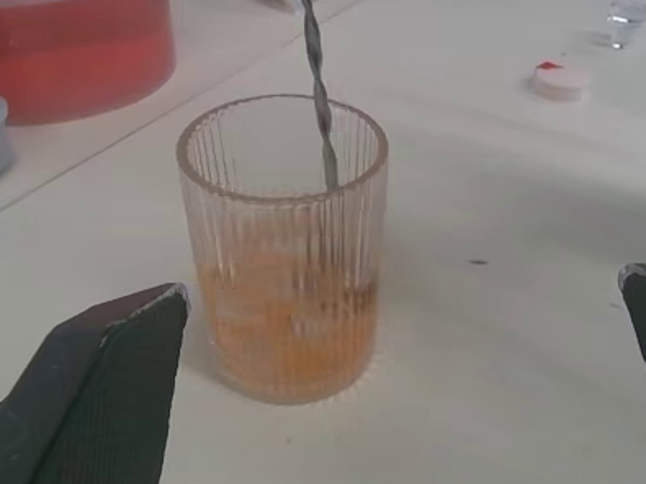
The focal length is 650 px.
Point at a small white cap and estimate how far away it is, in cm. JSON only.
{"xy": [560, 82], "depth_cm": 42.7}
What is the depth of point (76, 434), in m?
0.06
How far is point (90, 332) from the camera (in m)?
0.07
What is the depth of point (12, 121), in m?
0.39
